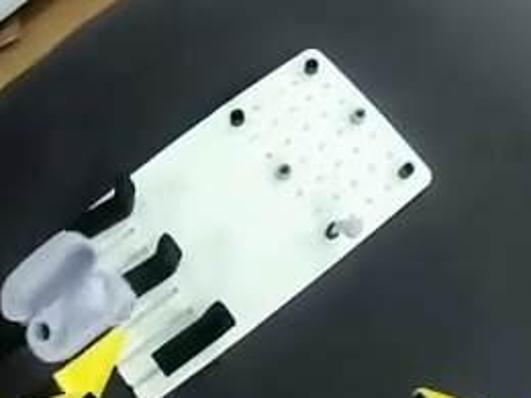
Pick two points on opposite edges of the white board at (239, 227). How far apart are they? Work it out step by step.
Physical size ≈ 15.7 cm
Endpoints: (174, 144), (294, 296)
Size in pixels = √((294 − 174)² + (296 − 144)²) = 194 px
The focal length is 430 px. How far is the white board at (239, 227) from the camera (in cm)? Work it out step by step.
Distance from the camera = focal length × physical size ÷ size in pixels = 430 × 15.7 ÷ 194 = 34.8 cm
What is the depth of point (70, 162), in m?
0.351
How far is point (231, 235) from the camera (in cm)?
33.3
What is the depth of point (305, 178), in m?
0.339
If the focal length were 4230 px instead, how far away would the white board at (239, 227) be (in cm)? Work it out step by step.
Distance from the camera = focal length × physical size ÷ size in pixels = 4230 × 15.7 ÷ 194 = 342.3 cm
